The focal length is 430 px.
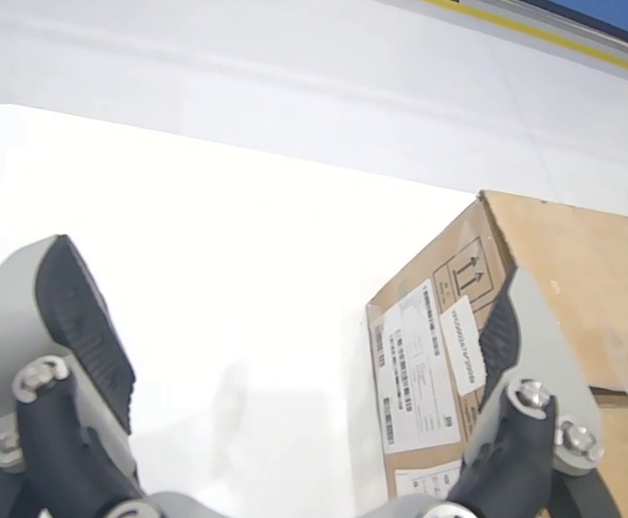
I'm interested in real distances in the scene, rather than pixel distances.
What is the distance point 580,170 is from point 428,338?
6.047ft

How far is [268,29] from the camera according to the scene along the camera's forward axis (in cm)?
157.2

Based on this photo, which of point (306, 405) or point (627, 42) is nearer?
point (306, 405)

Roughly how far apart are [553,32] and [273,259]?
2.717m

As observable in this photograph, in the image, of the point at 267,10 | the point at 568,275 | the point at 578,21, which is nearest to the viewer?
the point at 568,275

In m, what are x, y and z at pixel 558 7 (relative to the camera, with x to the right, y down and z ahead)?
(1.340, -1.381, 2.329)

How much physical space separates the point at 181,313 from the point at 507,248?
0.230m

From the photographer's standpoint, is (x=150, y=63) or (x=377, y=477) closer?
(x=377, y=477)

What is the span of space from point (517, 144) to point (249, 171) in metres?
1.583

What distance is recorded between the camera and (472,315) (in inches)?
8.84

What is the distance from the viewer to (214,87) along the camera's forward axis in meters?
1.337

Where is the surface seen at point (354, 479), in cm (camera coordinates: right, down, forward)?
(2.9, 15.9, 31.1)

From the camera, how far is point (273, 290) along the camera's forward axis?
36.0 centimetres

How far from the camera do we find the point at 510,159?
64.18 inches

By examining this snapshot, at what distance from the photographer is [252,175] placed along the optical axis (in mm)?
407

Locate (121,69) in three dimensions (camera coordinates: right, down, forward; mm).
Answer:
(-581, -576, 1247)

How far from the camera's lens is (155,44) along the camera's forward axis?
1348 mm

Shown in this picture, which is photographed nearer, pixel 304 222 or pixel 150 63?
pixel 304 222

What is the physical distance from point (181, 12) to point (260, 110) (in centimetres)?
52.5

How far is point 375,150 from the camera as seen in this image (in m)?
1.423

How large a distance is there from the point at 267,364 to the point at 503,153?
5.167 feet

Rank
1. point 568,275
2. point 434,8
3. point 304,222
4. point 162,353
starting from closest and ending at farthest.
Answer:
1. point 568,275
2. point 162,353
3. point 304,222
4. point 434,8

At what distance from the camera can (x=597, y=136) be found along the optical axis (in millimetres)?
1936
